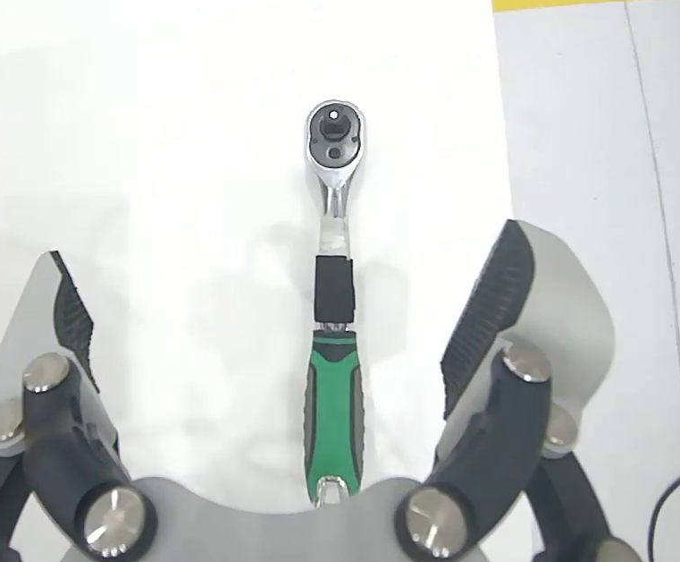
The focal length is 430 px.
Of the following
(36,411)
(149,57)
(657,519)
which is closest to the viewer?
(36,411)

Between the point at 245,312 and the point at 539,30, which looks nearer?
the point at 245,312

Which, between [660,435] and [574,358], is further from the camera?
[660,435]

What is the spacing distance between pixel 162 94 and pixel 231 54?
0.048 meters

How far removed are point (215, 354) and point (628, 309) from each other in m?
0.816

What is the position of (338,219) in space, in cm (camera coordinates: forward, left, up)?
(21.9, 0.2, 2.8)

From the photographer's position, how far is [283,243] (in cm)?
23.7

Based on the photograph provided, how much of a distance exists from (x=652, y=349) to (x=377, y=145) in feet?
2.649

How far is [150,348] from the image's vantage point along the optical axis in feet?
0.794

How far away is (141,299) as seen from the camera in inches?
9.47

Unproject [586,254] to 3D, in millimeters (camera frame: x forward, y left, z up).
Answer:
(820, -445, 42)

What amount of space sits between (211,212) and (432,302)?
13.0cm

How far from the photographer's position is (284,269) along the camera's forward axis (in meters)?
0.238

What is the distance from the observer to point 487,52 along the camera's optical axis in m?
0.228

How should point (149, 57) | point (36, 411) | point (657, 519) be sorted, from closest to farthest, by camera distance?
point (36, 411) → point (149, 57) → point (657, 519)

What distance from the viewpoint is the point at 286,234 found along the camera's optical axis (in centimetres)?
23.7

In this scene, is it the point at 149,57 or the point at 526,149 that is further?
the point at 526,149

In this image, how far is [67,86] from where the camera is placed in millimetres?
232

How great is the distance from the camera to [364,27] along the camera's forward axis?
228 millimetres

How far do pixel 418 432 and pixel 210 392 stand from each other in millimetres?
112

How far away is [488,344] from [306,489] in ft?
0.629

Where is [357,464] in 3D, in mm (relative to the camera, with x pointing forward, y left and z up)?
(217, -7, -85)

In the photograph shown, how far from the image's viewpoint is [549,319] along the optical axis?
0.082 meters
